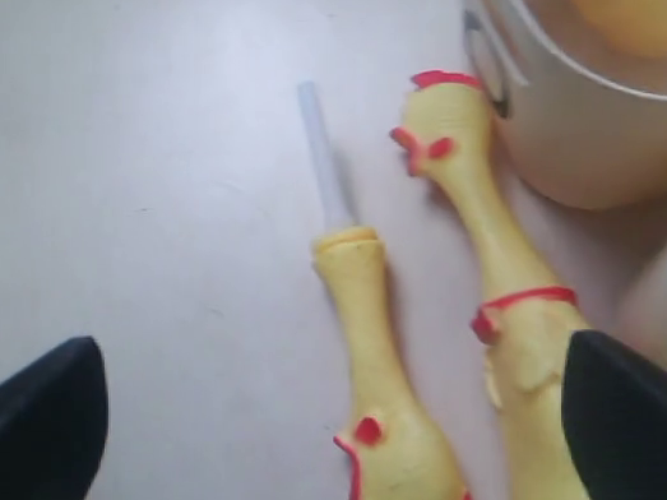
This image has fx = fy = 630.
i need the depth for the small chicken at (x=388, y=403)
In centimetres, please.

Around 30.6 centimeters.

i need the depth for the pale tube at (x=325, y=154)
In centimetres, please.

Around 38.5 centimeters.

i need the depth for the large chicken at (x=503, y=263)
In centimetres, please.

Around 29.7 centimeters.

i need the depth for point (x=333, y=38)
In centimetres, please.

Around 41.2 centimeters.

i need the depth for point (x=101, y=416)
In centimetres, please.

Around 11.8 centimeters.

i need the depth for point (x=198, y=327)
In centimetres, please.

Around 36.5 centimeters.

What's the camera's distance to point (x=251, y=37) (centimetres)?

Around 42.2 centimeters.

